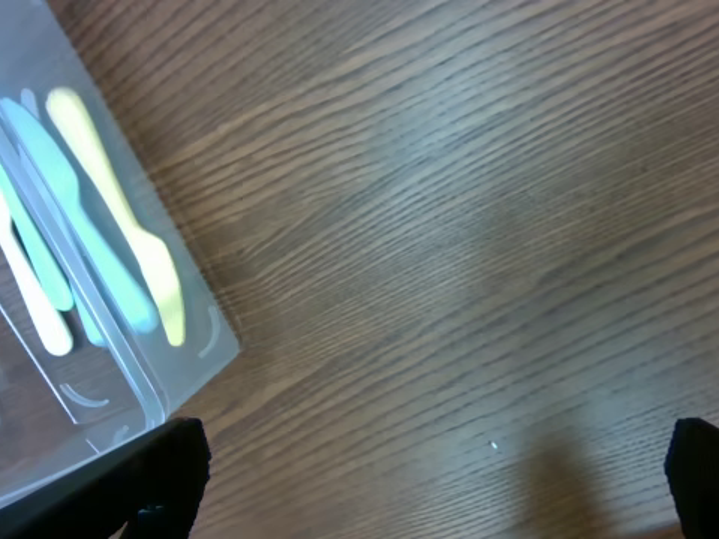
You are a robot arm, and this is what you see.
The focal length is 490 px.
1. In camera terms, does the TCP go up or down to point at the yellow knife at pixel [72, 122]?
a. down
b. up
b.
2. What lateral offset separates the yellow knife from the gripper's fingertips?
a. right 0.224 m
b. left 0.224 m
b.
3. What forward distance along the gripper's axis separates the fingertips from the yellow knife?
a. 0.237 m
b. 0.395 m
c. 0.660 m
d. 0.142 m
a.
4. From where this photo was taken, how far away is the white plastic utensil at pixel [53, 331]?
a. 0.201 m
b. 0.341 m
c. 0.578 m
b.
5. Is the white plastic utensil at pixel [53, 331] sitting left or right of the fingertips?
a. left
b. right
a.
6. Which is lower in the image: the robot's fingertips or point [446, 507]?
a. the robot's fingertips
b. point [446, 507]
b.
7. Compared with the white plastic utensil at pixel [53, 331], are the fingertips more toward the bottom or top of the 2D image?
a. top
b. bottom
b.
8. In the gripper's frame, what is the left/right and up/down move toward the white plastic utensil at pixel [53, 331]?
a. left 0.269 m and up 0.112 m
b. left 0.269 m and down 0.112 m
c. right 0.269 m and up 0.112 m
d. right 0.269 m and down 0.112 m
b.
